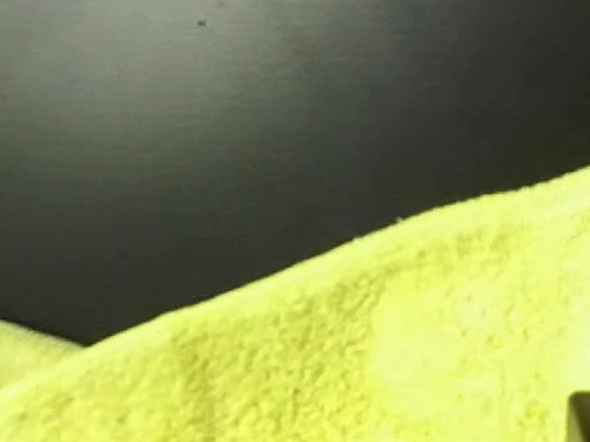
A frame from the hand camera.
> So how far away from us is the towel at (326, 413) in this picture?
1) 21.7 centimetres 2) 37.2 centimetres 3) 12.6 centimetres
1
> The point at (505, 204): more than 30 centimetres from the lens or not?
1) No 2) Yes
1
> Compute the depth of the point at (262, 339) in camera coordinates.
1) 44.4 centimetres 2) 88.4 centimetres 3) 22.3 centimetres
3
